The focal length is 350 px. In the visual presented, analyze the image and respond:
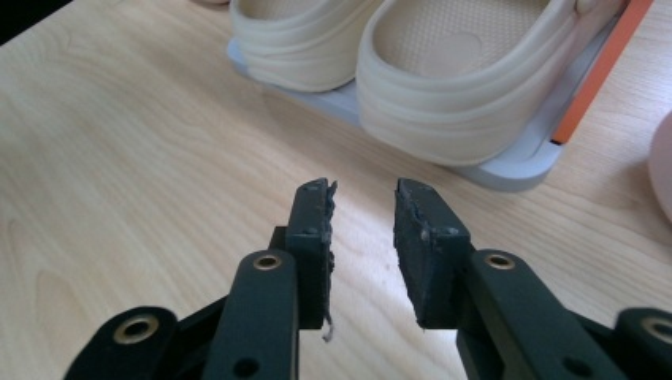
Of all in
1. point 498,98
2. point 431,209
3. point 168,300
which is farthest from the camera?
point 168,300

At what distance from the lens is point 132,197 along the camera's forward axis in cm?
22.2

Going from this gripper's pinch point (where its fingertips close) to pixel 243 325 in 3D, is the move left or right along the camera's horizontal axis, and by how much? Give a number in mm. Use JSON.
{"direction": "left", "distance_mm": 24}

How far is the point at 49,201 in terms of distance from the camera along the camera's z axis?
23.5 centimetres

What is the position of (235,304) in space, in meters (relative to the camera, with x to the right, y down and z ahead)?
(-0.018, 0.020, 0.060)

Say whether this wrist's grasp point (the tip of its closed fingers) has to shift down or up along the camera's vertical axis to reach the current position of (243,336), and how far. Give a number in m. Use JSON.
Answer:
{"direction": "down", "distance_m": 0.016}

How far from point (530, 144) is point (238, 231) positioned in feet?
0.526

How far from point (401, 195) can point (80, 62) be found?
364 millimetres

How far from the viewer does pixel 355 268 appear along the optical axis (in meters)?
0.169

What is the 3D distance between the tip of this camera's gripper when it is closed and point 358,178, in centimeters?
8.4

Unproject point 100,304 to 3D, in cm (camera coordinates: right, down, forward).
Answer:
(-12.8, 6.3, 18.6)

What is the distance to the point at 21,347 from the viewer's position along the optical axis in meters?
0.183

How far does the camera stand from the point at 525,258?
15.5 cm

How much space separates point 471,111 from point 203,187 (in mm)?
159

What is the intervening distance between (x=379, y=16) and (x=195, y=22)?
224 millimetres

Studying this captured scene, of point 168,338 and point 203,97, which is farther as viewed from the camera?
point 203,97

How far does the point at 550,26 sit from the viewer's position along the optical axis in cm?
14.3

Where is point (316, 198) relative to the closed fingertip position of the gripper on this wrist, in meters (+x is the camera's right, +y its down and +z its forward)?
(-0.014, -0.004, -0.018)

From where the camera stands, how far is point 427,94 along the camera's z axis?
14.0 cm

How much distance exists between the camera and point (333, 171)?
201mm

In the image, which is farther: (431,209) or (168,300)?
(168,300)

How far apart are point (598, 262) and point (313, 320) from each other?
13.7 cm

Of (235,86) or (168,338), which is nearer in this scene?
(168,338)

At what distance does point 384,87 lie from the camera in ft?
0.488

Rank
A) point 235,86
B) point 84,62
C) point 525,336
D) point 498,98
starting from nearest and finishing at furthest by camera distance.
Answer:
point 525,336 < point 498,98 < point 235,86 < point 84,62

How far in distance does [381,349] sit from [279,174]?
112 mm

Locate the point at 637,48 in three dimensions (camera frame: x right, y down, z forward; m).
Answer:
(0.181, -0.084, 0.204)
